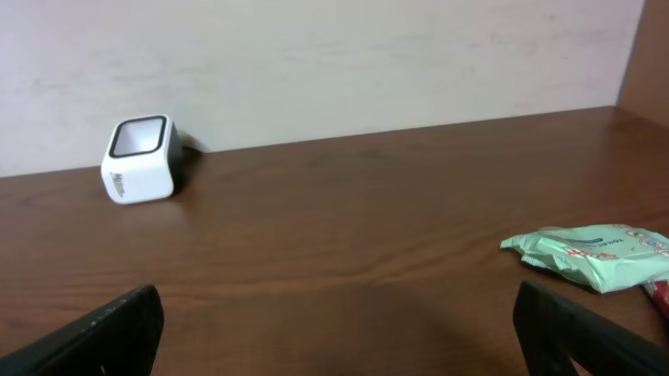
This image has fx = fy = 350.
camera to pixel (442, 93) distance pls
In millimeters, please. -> About 600 millimeters from the camera.
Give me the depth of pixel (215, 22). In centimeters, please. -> Pixel (215, 22) sits about 51.4 centimeters away.
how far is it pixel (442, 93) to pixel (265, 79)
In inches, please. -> Around 11.8 inches, point to point.
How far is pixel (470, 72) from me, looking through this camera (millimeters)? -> It's 587 millimeters away.
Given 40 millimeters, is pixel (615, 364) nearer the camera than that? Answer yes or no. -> no
